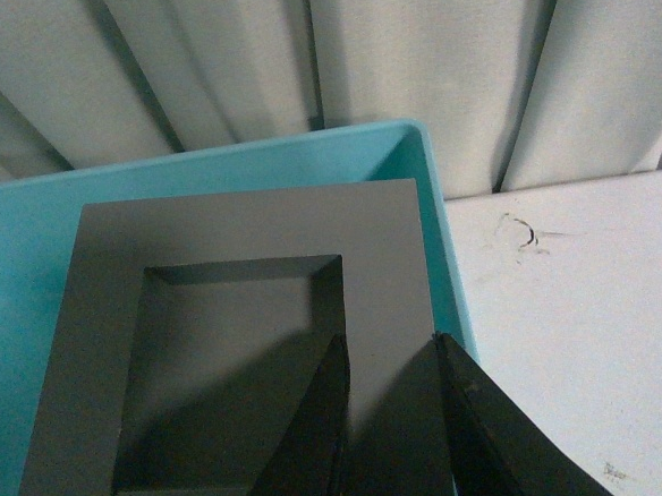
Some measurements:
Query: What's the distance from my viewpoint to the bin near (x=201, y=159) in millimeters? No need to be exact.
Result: 235
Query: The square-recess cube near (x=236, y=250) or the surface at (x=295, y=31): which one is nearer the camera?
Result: square-recess cube near (x=236, y=250)
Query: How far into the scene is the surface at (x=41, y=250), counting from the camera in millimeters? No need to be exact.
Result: 290
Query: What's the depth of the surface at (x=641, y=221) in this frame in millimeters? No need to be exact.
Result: 282
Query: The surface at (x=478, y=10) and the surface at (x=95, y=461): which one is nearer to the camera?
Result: surface at (x=95, y=461)
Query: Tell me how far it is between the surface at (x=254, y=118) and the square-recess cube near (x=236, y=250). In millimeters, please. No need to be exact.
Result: 154
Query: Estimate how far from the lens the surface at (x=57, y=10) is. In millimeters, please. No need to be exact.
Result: 199
